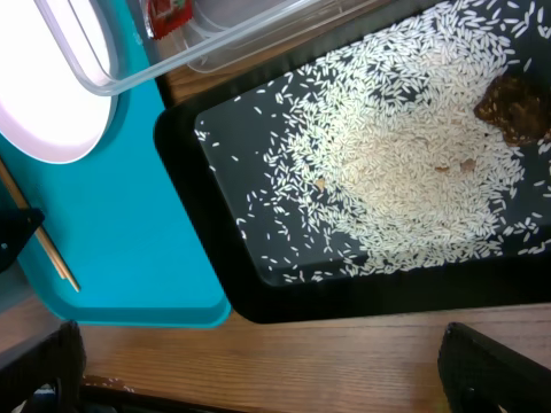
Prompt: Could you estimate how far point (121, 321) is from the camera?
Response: About 42.8 centimetres.

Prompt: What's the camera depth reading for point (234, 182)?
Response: Estimated at 30.9 centimetres.

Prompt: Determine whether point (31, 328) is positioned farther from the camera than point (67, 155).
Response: yes

